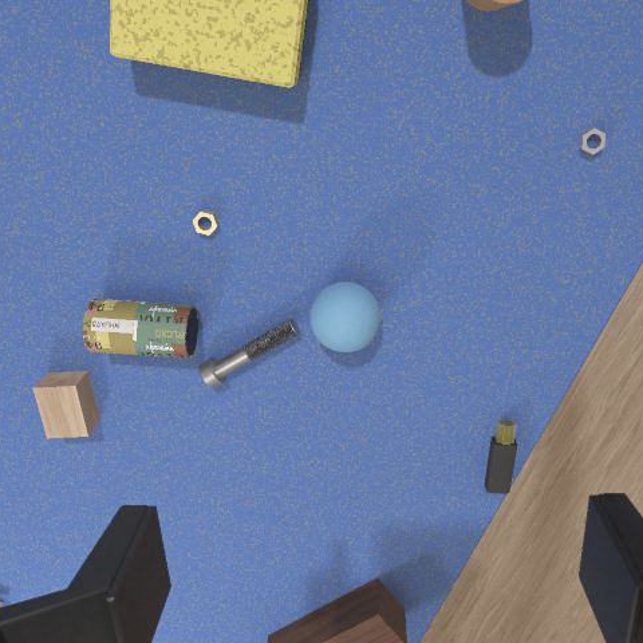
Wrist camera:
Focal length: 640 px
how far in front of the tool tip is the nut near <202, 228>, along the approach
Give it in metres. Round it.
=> 0.28
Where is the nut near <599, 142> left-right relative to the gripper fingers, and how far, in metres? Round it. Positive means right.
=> 0.13
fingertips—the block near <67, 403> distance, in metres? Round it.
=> 0.34
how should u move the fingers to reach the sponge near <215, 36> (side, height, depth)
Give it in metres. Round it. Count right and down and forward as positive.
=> [-0.08, -0.10, 0.25]
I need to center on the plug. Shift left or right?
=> right
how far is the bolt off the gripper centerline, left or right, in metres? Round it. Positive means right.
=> -0.08
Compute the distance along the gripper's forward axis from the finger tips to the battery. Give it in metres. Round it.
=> 0.25
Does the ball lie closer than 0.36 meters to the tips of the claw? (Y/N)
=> Y.
